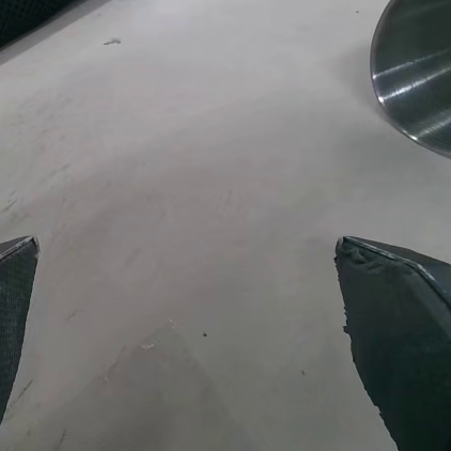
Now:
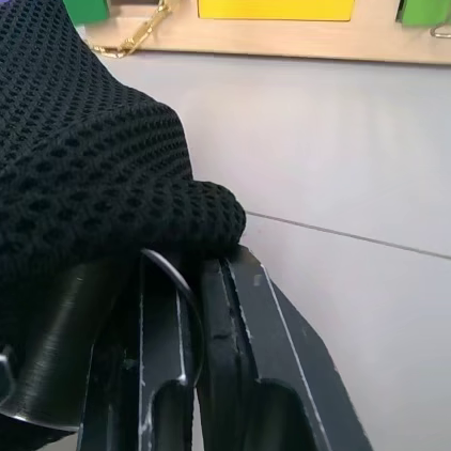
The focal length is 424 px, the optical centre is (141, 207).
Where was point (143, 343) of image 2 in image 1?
out of view
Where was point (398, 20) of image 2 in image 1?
out of view
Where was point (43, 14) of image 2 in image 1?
out of view
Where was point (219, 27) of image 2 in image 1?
out of view
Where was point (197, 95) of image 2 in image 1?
out of view
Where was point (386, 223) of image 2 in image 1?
out of view
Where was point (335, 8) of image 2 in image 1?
out of view
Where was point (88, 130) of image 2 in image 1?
out of view
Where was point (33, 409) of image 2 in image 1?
on the gripper
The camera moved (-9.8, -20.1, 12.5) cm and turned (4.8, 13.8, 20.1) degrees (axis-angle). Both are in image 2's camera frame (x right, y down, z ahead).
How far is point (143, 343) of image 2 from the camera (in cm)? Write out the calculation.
Match in image 1: out of view, so can't triangulate
Estimated depth: about 6.1 cm
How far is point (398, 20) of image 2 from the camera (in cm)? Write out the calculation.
Match in image 1: out of view, so can't triangulate
Estimated depth: about 24.6 cm
